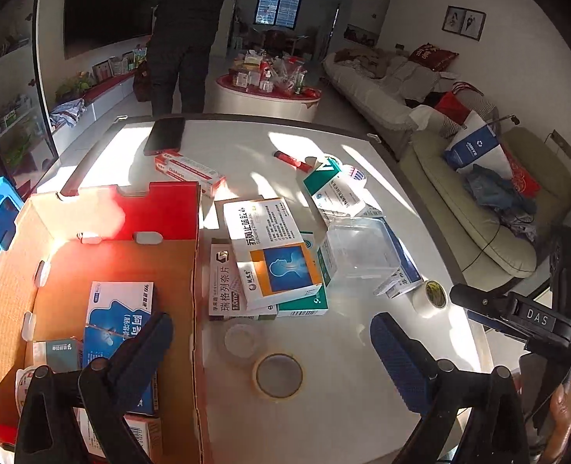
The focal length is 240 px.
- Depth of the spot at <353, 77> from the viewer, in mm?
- 2313 millimeters
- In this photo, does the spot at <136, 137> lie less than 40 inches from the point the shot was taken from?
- yes
